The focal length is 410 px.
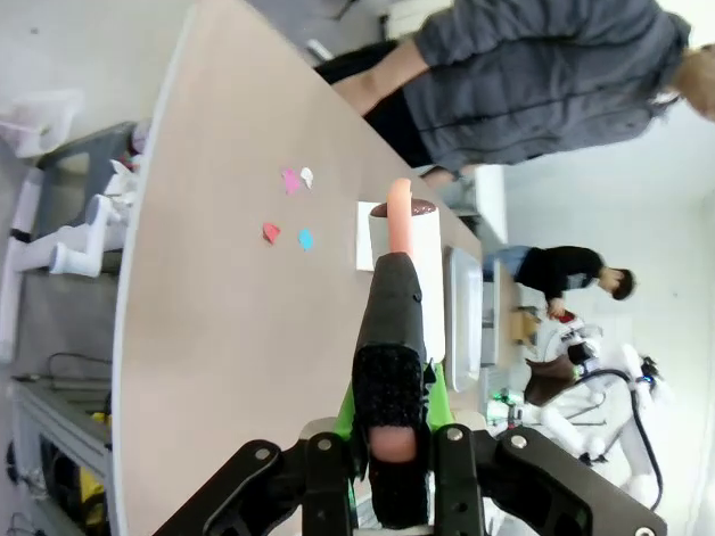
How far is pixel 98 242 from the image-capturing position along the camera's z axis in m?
0.38

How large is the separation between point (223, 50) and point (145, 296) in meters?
0.26

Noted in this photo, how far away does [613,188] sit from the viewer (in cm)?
337.1

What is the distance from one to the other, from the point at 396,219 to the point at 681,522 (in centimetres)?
455.6

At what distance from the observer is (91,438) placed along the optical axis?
1.420 ft

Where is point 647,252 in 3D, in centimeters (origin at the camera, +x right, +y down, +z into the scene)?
(282.6, -18.9, 332.9)

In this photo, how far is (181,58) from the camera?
1.049ft

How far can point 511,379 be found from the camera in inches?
125.40

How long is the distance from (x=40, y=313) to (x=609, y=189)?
13.960 feet

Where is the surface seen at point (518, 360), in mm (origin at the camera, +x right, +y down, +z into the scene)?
(1338, 758, 3173)

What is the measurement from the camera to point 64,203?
877 mm

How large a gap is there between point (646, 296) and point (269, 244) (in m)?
4.04

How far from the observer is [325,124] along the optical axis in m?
0.54

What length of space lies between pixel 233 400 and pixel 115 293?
2.877 feet

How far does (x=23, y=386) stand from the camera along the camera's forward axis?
2.088 feet

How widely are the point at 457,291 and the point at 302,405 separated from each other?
0.69m

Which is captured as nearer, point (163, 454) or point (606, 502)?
point (606, 502)

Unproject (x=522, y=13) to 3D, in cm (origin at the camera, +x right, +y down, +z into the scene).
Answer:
(27.3, -43.5, 56.4)

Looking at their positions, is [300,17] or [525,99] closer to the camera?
[525,99]

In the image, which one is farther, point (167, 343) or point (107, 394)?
point (107, 394)

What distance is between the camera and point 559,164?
336.7 centimetres

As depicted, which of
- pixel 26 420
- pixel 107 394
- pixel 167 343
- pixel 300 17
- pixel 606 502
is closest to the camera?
pixel 606 502

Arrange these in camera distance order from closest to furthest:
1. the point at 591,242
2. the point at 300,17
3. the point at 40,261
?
the point at 40,261 < the point at 300,17 < the point at 591,242
